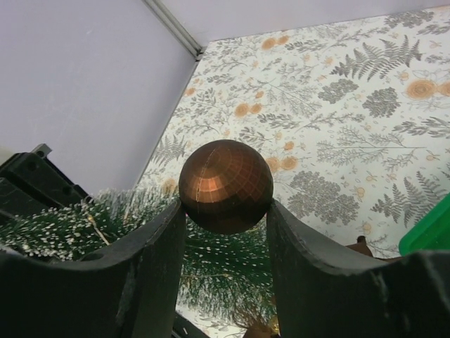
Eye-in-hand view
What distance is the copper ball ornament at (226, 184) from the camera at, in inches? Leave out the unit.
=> 4.8
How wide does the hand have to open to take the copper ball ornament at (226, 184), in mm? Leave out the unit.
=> 45
